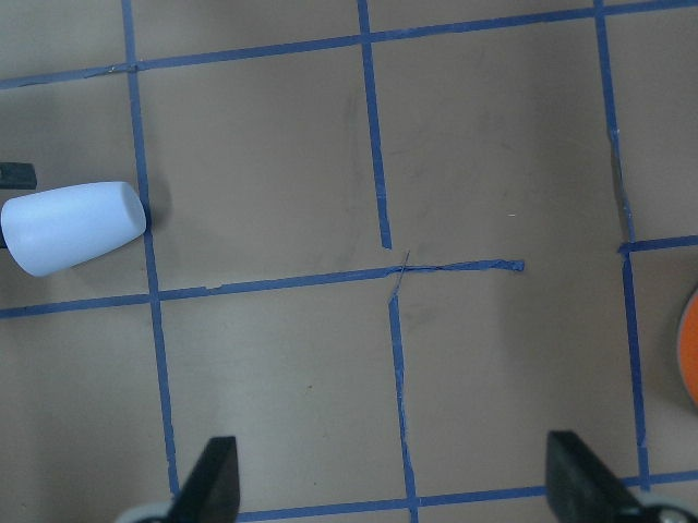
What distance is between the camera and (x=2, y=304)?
52.9 centimetres

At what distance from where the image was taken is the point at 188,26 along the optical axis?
518 mm

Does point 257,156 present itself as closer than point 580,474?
No

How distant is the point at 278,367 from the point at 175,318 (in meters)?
0.118

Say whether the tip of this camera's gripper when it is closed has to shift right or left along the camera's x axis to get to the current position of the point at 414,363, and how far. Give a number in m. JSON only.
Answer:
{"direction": "right", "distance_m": 0.053}

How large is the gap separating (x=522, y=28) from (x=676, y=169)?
0.208 m

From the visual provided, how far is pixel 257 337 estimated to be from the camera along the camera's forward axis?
0.519 m

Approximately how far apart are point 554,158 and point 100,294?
48.4cm

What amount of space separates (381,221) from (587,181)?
0.689 feet

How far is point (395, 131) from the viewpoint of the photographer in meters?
0.512

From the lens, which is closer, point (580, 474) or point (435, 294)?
point (580, 474)

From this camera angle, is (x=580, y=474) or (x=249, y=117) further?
(x=249, y=117)

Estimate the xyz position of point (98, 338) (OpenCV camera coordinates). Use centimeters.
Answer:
(-26.1, 7.8, 52.5)

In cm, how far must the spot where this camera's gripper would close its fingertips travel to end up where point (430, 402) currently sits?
37.0

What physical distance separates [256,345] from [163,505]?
7.61 inches

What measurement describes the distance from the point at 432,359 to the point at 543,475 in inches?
6.41

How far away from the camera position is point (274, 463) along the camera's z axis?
1.706ft

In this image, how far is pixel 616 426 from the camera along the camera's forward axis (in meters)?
0.508

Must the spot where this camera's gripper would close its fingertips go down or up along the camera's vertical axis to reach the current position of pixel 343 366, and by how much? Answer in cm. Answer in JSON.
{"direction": "down", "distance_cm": 4.7}

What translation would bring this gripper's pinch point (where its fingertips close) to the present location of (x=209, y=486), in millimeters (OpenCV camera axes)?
(-45, -5, -41)

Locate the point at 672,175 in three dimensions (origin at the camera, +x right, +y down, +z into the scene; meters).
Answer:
(0.322, -0.088, 0.504)

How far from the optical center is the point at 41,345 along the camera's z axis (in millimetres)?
528

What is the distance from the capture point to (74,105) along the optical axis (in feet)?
1.717

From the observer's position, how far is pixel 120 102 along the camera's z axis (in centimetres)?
52.2

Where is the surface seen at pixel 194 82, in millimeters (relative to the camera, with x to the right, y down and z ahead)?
(-159, -186, 519)
